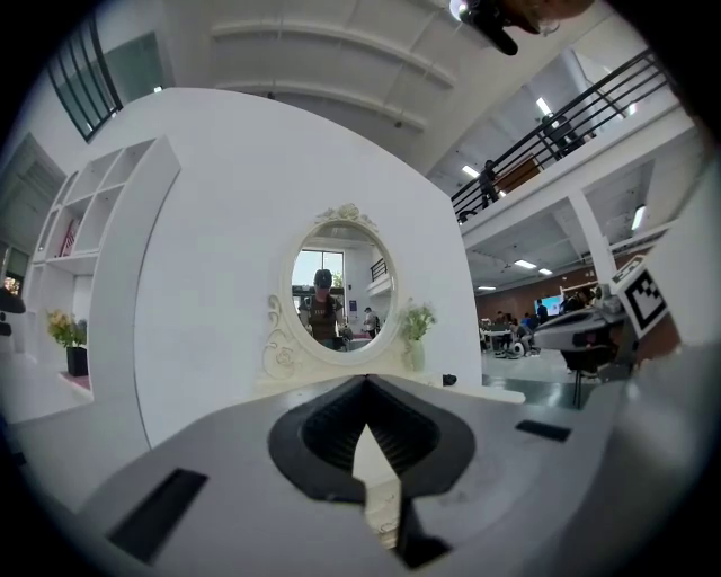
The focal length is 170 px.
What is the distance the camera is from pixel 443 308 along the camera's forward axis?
86.5cm

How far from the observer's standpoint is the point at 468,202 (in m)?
3.18

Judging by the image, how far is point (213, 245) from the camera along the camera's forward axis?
0.56m

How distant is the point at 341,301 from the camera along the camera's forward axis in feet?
2.33

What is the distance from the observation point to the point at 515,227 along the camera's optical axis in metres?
2.23

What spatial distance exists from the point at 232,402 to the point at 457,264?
1.38m

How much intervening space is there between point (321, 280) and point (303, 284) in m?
0.08

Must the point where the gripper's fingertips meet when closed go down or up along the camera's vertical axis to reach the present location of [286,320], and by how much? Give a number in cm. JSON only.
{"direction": "down", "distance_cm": 6.4}

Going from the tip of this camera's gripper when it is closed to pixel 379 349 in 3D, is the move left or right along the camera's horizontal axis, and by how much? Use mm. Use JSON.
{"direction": "right", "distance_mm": 61}

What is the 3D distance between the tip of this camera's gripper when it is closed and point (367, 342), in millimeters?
612

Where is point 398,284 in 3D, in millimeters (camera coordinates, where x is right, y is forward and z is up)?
(167, 781, 20)

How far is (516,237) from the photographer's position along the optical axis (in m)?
2.71

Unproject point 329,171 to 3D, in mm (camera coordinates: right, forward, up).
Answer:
(-184, 824, 653)

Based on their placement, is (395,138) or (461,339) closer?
(461,339)

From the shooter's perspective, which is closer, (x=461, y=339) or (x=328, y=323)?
(x=328, y=323)

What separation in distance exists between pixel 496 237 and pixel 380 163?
9.682ft

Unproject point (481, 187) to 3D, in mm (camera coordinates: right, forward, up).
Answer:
(2465, 2768, 2099)

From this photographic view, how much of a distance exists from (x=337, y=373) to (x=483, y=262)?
484.7cm

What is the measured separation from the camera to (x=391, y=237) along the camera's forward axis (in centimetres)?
84.6

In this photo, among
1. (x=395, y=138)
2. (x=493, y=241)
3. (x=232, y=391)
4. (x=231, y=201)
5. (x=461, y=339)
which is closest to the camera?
(x=232, y=391)

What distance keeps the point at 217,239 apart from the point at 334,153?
821mm

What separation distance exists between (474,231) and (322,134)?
3.18 metres

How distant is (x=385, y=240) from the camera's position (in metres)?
0.82

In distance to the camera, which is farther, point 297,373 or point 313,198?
point 313,198

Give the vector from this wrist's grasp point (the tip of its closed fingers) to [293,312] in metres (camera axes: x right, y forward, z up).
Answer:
(-0.265, 0.491, -0.036)

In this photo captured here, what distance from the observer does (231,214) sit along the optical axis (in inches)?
23.97

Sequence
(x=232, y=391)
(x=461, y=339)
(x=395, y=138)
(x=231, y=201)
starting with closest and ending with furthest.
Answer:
(x=232, y=391) < (x=231, y=201) < (x=461, y=339) < (x=395, y=138)
